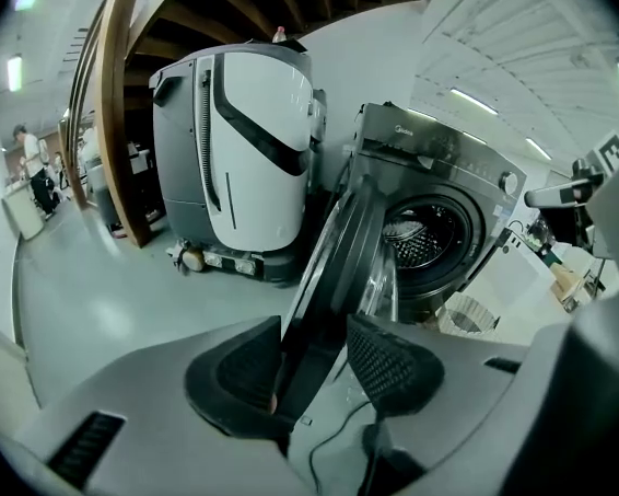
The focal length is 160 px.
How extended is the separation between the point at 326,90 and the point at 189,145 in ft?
5.03

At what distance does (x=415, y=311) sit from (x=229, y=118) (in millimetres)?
1248

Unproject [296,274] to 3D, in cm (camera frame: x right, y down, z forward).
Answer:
(-7.2, 15.1, 94.6)

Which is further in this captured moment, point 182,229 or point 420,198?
point 182,229

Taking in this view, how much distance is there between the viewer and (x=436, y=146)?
32.1 centimetres

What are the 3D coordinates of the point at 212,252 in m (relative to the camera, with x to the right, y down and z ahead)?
(-0.549, 0.031, 0.871)

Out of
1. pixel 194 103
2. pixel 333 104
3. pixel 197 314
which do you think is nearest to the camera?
pixel 194 103

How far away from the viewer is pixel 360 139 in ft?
1.23

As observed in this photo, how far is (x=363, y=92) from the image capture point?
49.35 inches

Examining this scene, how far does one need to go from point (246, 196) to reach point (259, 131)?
0.25 metres

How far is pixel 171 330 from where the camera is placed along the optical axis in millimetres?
745

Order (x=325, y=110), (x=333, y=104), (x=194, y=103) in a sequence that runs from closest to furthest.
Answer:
(x=194, y=103) → (x=325, y=110) → (x=333, y=104)

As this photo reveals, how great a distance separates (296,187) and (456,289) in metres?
0.88

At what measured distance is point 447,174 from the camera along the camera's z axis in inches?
13.82

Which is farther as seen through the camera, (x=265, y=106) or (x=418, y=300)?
(x=418, y=300)

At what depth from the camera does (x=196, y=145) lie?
48.5cm

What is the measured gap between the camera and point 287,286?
992mm

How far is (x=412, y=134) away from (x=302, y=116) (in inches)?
16.82

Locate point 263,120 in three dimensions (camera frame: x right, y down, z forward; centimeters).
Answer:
(-16.2, -42.8, 46.3)

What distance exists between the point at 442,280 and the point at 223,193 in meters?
0.99

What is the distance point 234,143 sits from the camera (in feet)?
1.61

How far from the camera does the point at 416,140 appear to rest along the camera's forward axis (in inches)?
13.03

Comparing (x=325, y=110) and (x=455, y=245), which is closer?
(x=455, y=245)
